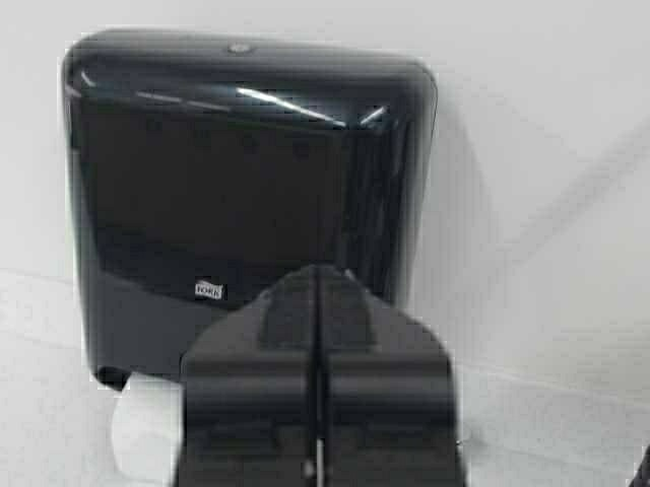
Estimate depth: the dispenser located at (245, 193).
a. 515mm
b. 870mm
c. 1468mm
a.
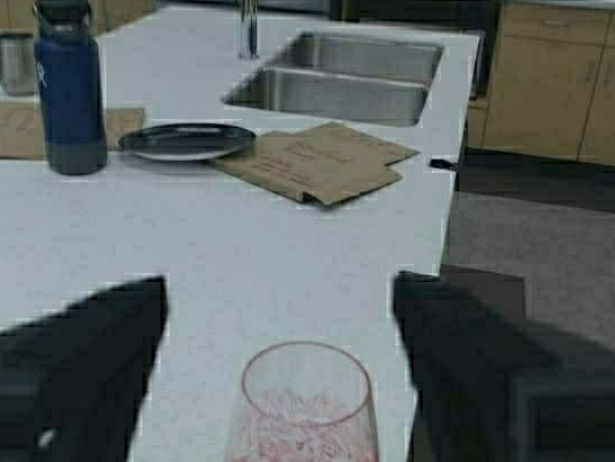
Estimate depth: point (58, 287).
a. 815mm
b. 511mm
a.
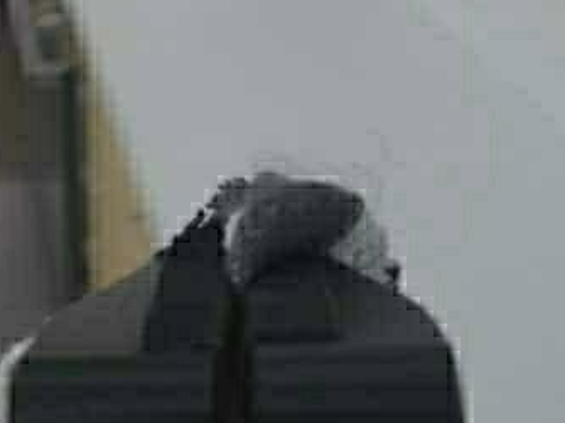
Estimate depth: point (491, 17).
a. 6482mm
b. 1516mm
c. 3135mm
b.
